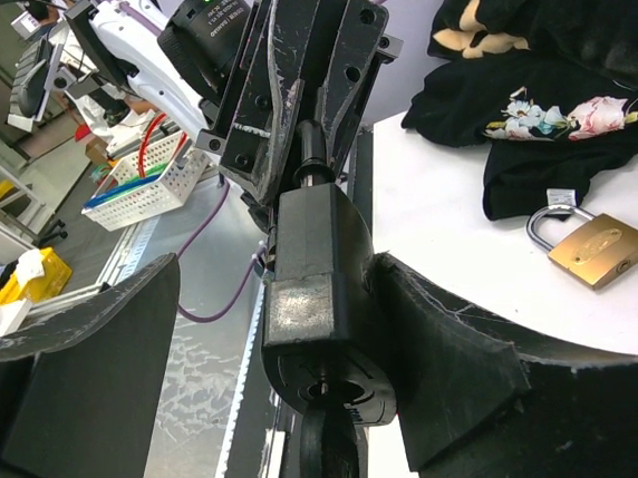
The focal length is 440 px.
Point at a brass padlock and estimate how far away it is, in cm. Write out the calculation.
Location: (599, 250)
Opposite edges: (541, 209), (628, 268)
Size in the image = √((628 − 541)² + (268 − 209)²) = 105 px
Actual size ≈ 9.6 cm
Depth = focal length × actual size / size in the image = 440 × 9.6 / 105 = 40.2 cm
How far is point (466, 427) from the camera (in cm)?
7.4
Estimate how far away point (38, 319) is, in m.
0.916
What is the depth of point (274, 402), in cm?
47.9
